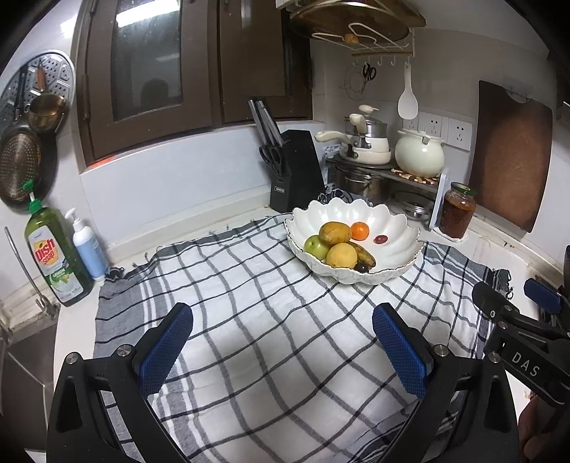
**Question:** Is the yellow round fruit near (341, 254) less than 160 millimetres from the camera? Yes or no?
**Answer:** No

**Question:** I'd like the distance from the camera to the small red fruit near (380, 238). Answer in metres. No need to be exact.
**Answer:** Roughly 0.46 metres

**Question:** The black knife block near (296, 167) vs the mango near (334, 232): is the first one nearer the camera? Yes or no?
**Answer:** No

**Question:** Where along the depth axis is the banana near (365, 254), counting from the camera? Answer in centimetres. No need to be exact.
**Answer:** Roughly 39 centimetres

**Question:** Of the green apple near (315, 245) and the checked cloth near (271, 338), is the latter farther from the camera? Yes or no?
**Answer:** No

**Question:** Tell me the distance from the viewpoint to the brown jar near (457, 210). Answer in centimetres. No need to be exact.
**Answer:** Roughly 44 centimetres

